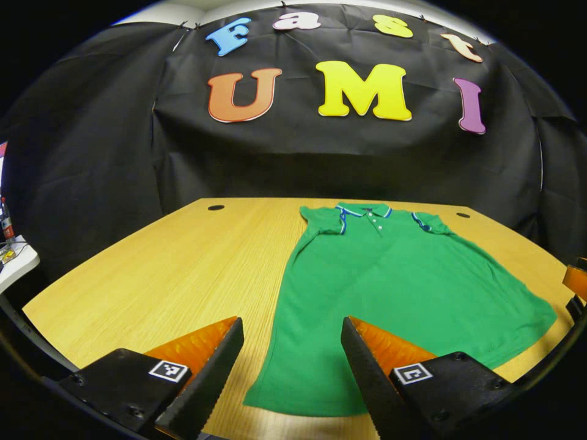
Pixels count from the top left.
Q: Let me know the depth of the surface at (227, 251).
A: 13.3 inches
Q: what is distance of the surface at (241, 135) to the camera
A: 25.7 inches
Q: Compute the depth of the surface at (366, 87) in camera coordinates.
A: 20.4 inches
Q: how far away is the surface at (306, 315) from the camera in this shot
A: 7.8 inches
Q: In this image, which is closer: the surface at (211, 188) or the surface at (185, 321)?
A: the surface at (185, 321)
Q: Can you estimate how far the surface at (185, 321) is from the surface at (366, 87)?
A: 33.8 inches
